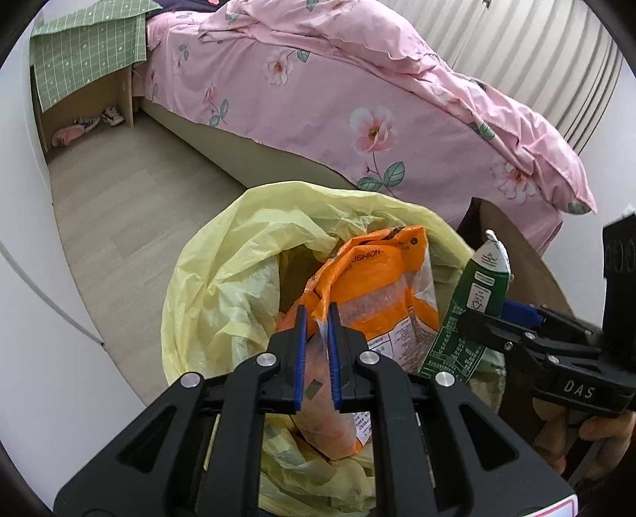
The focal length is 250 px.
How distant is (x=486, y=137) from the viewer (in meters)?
0.337

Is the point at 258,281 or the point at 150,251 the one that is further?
the point at 150,251

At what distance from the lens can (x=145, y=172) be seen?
0.788 m

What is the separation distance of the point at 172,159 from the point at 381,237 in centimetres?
103.7

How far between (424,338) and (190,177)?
94.7 cm

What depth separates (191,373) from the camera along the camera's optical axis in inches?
2.78

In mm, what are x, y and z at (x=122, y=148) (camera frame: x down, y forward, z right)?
(-514, 830, -939)

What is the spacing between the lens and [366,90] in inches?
16.57

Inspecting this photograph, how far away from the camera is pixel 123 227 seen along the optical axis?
632 millimetres

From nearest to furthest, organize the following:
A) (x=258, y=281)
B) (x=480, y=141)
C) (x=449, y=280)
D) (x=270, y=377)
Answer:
(x=270, y=377) < (x=258, y=281) < (x=449, y=280) < (x=480, y=141)

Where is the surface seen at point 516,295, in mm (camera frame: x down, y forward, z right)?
(43, 188, 211)

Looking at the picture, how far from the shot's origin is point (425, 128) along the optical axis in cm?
40.2

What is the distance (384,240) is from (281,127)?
0.560 m

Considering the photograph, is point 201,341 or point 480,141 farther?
point 480,141

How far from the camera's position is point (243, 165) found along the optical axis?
0.762 meters

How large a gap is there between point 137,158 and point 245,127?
610mm

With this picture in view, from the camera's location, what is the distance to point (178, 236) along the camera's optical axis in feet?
2.240

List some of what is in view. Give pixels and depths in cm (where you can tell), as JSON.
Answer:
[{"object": "pink floral duvet", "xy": [358, 100], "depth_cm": 44.3}, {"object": "yellow trash bag", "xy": [223, 286], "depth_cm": 11.9}, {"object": "white wall", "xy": [36, 302]}, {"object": "green checked cloth", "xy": [88, 60]}]
